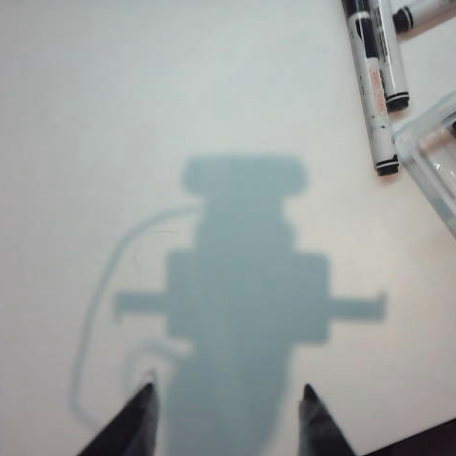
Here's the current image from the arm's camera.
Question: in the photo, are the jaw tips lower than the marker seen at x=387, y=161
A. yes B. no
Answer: A

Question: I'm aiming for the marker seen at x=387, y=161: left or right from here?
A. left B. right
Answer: B

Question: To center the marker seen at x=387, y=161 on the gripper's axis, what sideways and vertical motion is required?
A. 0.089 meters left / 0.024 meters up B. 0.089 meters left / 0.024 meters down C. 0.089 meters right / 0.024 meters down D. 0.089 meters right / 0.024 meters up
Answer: C

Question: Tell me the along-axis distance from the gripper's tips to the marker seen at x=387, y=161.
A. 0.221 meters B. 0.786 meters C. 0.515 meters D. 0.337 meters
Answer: A

